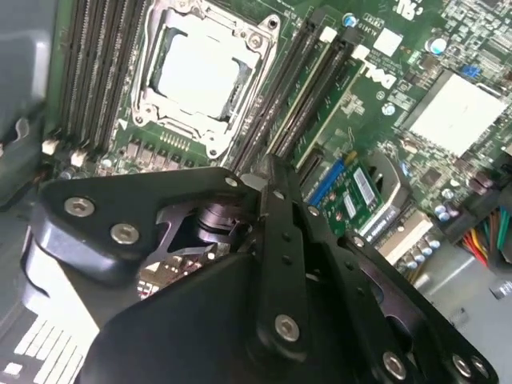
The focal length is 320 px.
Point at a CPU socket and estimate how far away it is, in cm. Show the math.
Pixel: (205, 59)
Opposite edges: (137, 65), (260, 90)
Apparent size = √((260 − 137)² + (90 − 65)²) = 126 px
True size ≈ 7.9 cm
Depth = focal length × true size / apparent size = 320 × 7.9 / 126 = 20.1 cm
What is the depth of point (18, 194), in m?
0.227
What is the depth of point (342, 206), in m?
0.204
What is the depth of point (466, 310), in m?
0.230
